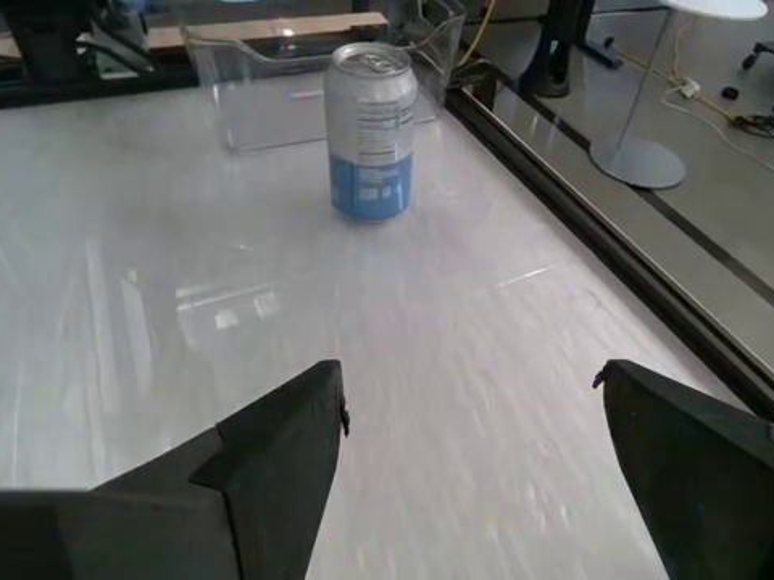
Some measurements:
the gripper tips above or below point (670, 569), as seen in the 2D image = above
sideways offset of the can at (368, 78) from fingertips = left by 51 mm
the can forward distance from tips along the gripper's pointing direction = 279 mm
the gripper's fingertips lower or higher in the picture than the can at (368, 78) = lower
